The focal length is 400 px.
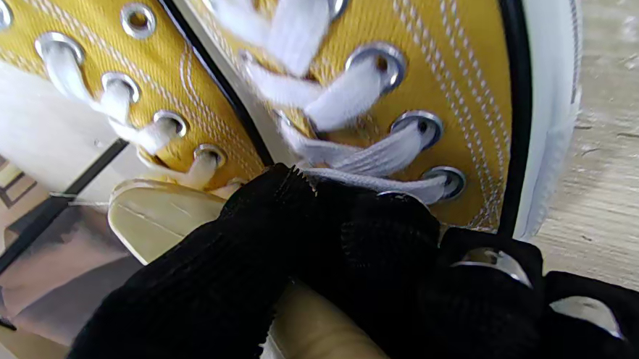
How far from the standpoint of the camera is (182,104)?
0.131 m

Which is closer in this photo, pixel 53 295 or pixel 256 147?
pixel 256 147

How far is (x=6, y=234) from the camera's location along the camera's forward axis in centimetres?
71.9

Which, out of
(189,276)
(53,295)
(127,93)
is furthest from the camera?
(53,295)

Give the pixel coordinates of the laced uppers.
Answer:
(398, 6)

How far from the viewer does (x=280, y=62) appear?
0.256ft

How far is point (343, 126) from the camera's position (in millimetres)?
85

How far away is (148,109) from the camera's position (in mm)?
133

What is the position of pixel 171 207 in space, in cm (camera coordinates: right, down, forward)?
(-4.7, 0.9, 13.1)

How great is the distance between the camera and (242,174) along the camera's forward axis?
15.2cm

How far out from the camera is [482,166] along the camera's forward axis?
0.297ft

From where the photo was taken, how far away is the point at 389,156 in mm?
85

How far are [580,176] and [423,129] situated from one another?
7.5 cm

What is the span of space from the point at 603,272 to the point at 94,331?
17.8 cm

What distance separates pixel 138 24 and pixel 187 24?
1.3 centimetres

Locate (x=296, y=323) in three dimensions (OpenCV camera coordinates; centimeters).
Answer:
(-0.4, 2.9, 7.8)

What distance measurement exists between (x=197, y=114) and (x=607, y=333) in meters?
0.123

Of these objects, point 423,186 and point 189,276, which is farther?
point 423,186
